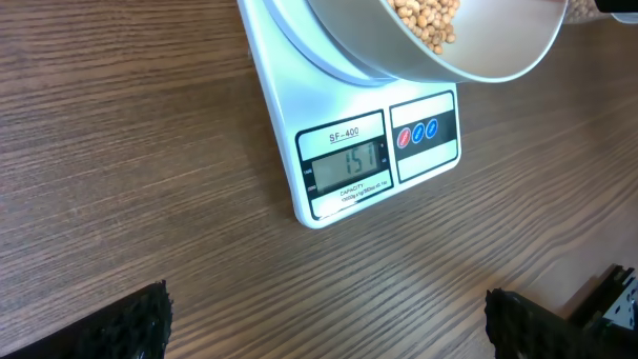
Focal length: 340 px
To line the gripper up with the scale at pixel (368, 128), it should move 0.8in right and 0.3in up.
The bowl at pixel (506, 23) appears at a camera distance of 8.0in.
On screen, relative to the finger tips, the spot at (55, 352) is lower.
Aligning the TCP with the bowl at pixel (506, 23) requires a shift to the right.
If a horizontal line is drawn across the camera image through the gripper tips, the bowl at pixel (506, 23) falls above it.
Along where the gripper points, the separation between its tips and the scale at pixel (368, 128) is 5.6in.
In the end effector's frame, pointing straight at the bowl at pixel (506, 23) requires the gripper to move up.
